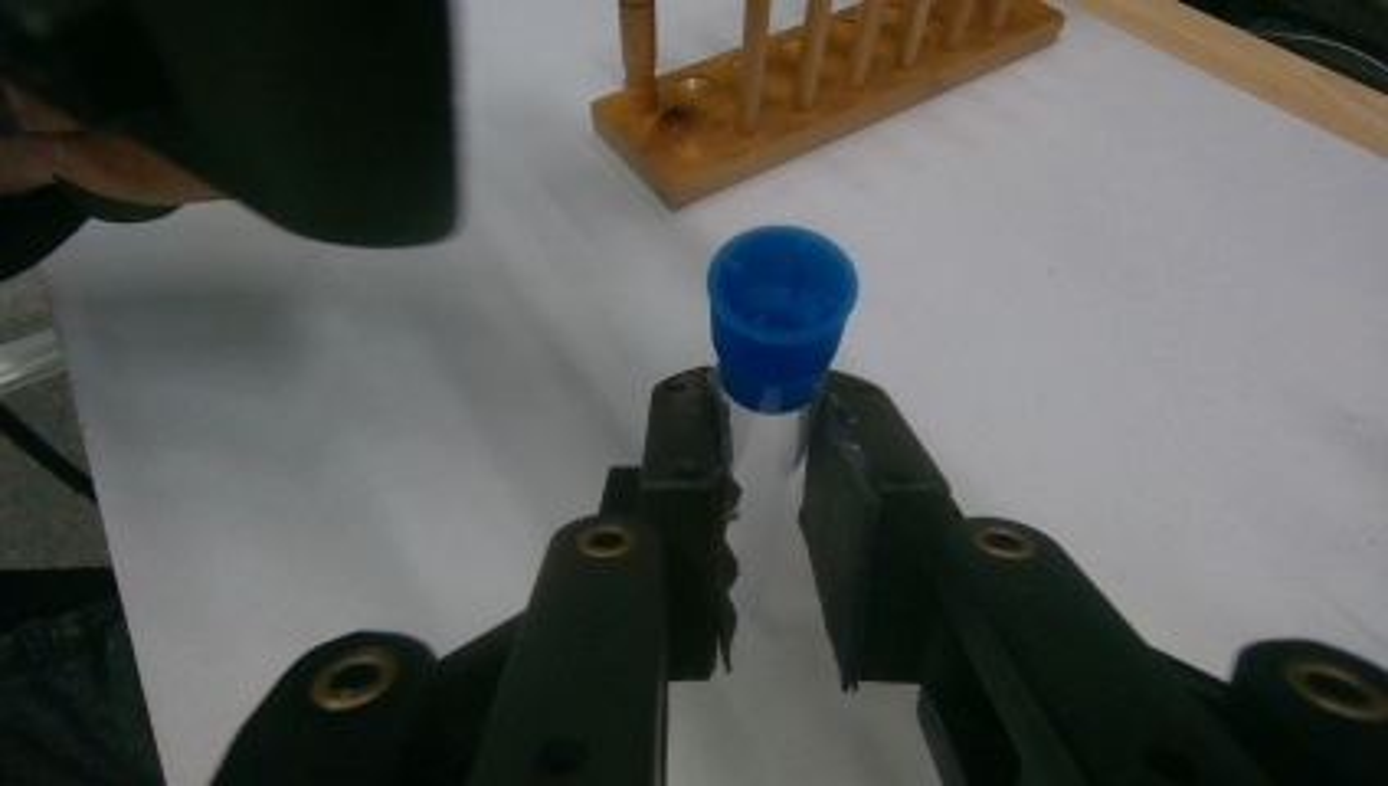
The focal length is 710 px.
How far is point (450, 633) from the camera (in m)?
0.198
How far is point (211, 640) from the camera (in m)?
0.196
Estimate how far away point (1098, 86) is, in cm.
34.8
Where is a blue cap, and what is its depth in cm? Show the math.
Pixel: (784, 280)
Opposite edges: (712, 319), (846, 319)
Size in the image = 846 - 712 = 134 px
Physical size ≈ 1.4 cm
Distance from the camera = focal length × physical size / size in the image = 710 × 1.4 / 134 = 7.4 cm
